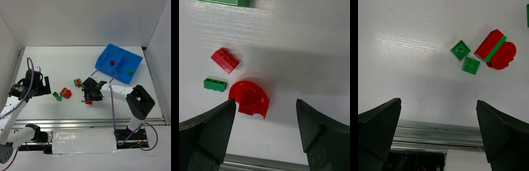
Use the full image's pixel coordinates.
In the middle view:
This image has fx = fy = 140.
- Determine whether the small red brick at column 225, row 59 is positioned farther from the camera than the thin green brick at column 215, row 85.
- No
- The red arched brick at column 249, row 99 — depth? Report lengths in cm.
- The red arched brick at column 249, row 99 sits about 15.4 centimeters away.
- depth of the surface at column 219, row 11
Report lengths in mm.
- Maybe 129 millimeters.
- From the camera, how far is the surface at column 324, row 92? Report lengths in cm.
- The depth is 15.3 centimeters.
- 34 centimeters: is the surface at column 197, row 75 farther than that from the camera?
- No
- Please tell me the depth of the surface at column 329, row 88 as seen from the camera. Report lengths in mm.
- The depth is 150 millimeters.
